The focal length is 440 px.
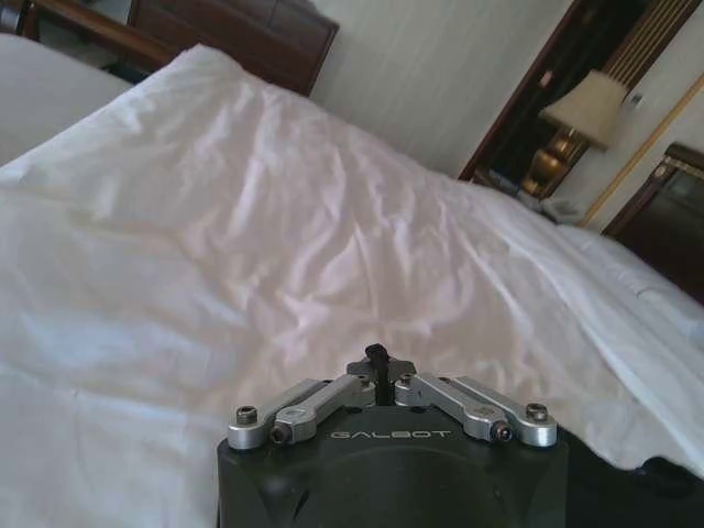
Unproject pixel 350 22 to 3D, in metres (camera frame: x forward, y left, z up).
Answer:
(3.097, 0.024, 1.775)

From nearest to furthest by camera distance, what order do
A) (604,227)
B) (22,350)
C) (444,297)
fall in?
1. (22,350)
2. (444,297)
3. (604,227)

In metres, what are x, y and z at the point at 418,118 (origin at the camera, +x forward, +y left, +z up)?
(3.531, -0.529, 1.234)

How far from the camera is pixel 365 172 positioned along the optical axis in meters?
1.175

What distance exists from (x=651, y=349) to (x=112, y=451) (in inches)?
40.70

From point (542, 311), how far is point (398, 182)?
56.1cm

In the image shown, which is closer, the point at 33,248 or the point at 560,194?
the point at 33,248

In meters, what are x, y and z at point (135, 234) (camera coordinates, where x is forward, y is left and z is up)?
(0.471, 0.238, 0.038)

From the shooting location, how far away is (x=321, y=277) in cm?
61.9

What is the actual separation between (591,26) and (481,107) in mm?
917

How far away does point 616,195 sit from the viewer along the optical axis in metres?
2.318

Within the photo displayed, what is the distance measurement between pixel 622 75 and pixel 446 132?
4.454ft

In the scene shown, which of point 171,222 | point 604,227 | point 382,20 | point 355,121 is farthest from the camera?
point 355,121

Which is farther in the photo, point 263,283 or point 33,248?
point 263,283

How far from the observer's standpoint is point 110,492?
0.271 m

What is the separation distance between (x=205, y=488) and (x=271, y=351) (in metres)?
0.170

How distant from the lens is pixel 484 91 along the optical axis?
3476mm

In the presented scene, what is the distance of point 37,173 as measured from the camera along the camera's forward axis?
45.9 cm

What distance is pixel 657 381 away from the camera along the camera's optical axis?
841 mm

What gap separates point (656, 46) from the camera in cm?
238.1

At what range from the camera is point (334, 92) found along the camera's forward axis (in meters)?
3.346

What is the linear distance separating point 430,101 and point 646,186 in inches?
72.73
